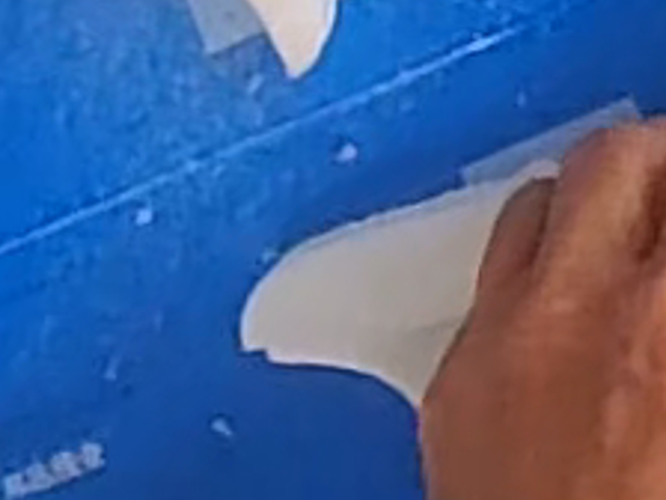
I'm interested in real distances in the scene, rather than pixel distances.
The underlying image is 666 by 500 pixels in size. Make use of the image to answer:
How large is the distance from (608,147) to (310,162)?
95mm

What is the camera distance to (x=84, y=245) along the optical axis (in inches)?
18.37

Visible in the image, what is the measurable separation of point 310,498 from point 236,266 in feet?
0.206

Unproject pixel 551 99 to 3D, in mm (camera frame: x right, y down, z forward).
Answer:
(53, -37, 437)

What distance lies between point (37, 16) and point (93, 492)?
4.74 inches

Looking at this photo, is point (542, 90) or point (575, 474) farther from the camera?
point (542, 90)

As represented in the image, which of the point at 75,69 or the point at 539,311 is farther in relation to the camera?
the point at 75,69

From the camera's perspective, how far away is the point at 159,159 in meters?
0.461

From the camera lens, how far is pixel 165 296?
0.462 metres

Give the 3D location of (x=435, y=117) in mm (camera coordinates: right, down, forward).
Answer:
(25, -32, 443)

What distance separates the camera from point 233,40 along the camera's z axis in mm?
452

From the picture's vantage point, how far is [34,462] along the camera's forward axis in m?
0.470

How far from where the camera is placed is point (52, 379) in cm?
46.9

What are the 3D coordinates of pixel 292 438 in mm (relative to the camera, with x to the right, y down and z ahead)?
(-10, 48, 463)

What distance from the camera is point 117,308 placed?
0.465 meters

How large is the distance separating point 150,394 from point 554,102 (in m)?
0.125

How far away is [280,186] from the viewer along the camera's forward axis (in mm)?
453

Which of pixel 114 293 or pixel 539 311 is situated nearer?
pixel 539 311

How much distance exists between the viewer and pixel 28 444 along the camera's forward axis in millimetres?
470

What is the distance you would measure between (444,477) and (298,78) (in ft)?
0.403

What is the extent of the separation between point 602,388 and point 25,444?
18.6 centimetres
